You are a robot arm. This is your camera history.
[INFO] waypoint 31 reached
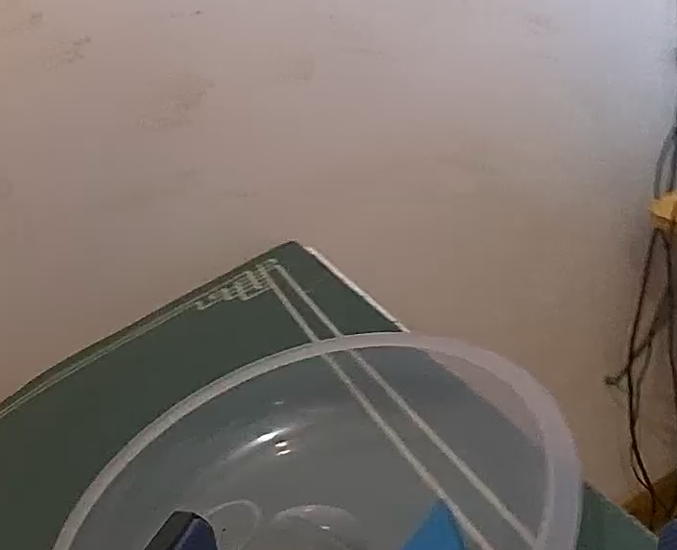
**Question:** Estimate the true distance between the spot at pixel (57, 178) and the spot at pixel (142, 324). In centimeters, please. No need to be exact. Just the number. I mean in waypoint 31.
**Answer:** 17

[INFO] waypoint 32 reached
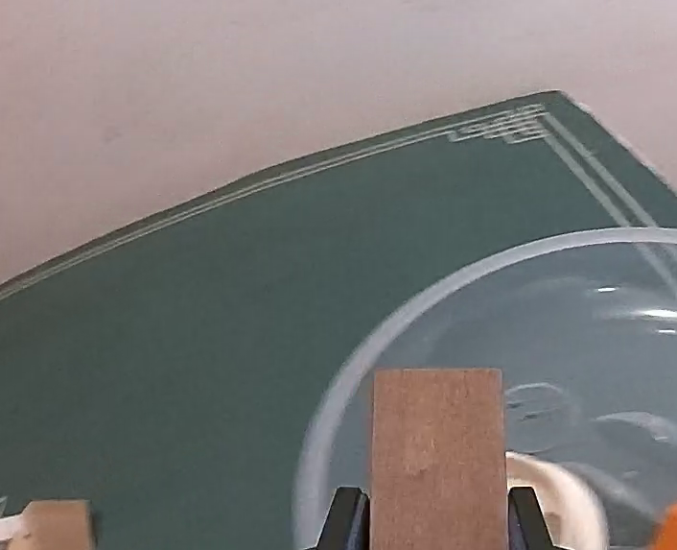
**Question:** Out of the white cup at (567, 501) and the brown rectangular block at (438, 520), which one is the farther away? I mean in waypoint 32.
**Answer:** white cup

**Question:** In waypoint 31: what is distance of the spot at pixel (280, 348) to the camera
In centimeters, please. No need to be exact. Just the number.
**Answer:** 40

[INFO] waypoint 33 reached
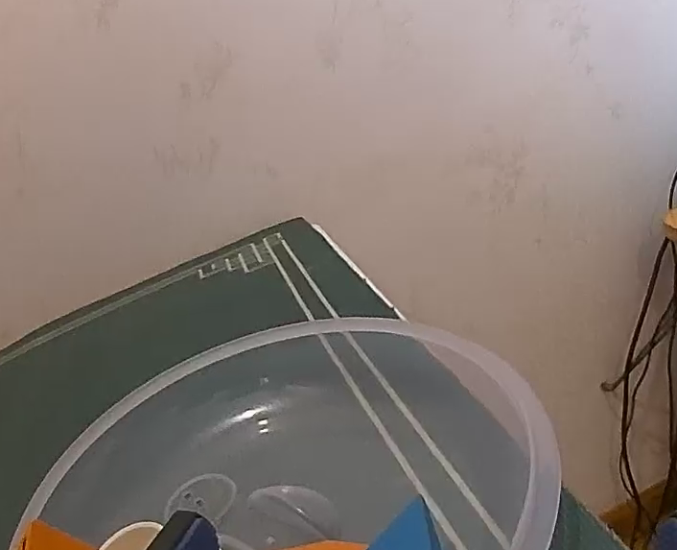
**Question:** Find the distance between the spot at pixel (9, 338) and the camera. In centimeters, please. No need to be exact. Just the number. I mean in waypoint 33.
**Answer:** 57

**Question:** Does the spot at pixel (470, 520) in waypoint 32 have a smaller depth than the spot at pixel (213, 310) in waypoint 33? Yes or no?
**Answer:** yes

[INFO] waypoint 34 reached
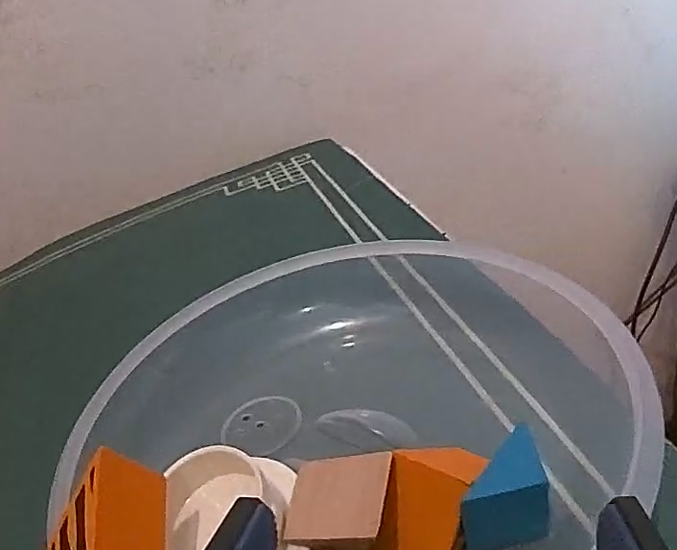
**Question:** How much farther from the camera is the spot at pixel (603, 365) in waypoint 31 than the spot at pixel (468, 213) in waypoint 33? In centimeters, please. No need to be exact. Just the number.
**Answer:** 10

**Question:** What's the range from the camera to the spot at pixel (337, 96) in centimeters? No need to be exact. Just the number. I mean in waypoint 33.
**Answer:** 58

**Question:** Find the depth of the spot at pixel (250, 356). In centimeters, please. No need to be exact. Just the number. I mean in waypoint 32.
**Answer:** 32

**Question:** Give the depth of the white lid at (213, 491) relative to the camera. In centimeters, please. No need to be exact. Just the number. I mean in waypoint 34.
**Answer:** 20

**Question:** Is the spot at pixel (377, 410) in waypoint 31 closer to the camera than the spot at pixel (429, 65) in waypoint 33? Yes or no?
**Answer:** yes

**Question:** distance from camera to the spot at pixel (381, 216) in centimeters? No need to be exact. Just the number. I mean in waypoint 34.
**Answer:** 40

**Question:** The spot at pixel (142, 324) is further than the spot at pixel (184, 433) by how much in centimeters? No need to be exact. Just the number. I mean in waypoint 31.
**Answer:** 27

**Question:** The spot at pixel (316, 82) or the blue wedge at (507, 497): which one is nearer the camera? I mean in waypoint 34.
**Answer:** blue wedge at (507, 497)

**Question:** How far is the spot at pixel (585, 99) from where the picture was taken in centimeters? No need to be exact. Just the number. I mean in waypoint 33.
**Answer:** 62

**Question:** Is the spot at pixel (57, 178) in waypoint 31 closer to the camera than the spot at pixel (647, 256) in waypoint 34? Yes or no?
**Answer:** yes

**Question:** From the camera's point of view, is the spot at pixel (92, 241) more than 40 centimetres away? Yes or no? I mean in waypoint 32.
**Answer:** yes

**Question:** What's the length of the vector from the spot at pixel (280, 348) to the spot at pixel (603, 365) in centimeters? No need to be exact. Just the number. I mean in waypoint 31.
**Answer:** 53

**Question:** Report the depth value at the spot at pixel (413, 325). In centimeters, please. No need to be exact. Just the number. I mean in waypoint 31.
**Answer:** 66

